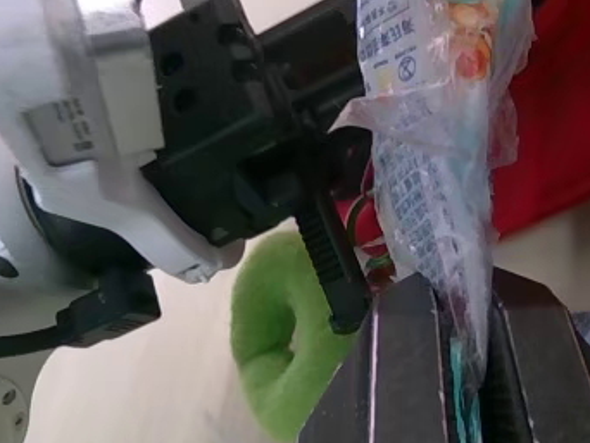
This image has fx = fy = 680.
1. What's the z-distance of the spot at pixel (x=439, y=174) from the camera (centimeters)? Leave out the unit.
9.0
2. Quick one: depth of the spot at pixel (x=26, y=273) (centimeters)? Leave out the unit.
18.3
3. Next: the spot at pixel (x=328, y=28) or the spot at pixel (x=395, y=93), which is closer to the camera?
spot at pixel (x=395, y=93)
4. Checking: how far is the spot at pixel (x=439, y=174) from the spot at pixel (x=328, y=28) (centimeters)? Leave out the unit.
8.7
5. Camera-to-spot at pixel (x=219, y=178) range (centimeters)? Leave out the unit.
16.5
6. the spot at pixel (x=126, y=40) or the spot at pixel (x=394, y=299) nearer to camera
spot at pixel (x=394, y=299)
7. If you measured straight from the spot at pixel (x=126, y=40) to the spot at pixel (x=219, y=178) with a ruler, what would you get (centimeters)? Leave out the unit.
5.0
